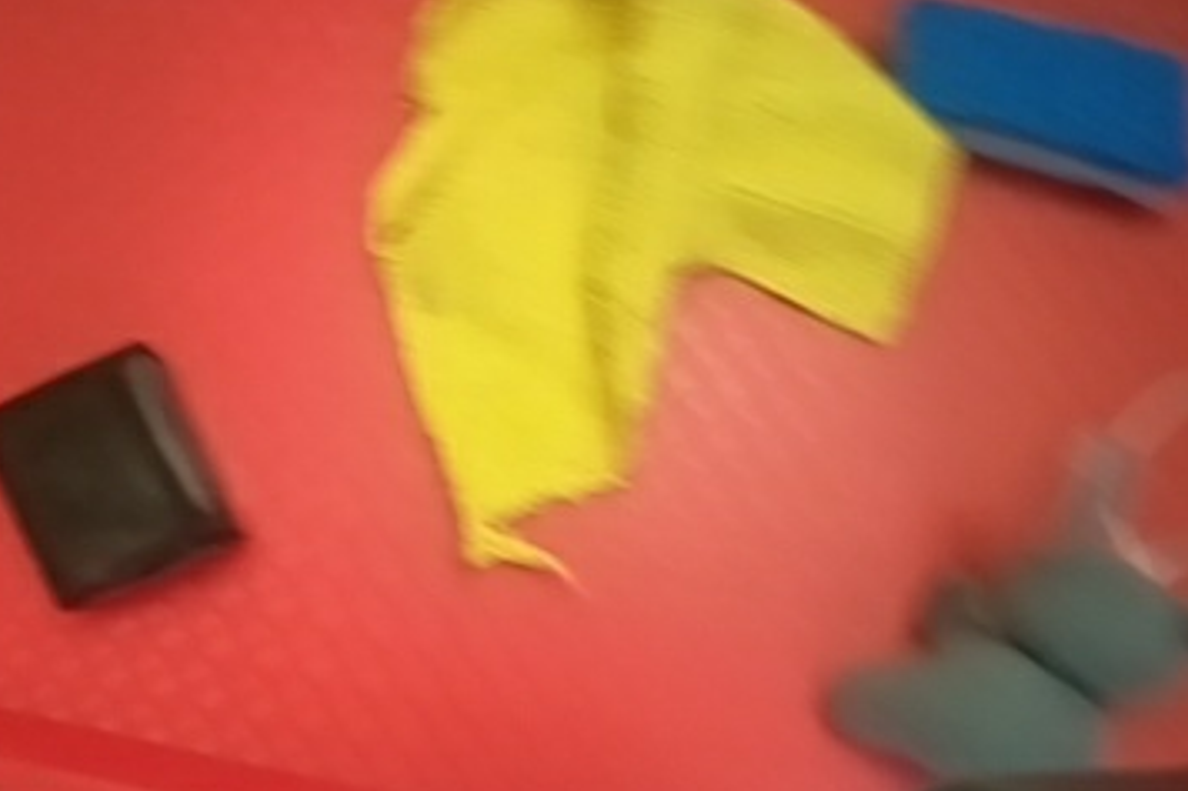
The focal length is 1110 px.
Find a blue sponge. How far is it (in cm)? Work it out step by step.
Pixel: (1082, 108)
Opposite edges: (1028, 169), (1068, 27)
Size in pixels = sqrt((1068 - 1028)^2 + (169 - 27)^2) = 148 px
Real size: about 3.1 cm
Distance from the camera = focal length * real size / size in pixels = 1110 * 3.1 / 148 = 23.2 cm
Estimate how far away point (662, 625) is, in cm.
24.5
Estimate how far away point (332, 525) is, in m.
0.249
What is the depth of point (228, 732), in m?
0.249
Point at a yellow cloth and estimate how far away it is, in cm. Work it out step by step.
Pixel: (639, 118)
Opposite edges: (421, 414), (786, 1)
Size in pixels = sqrt((786 - 421)^2 + (414 - 1)^2) = 551 px
Real size: about 11.8 cm
Distance from the camera = focal length * real size / size in pixels = 1110 * 11.8 / 551 = 23.8 cm
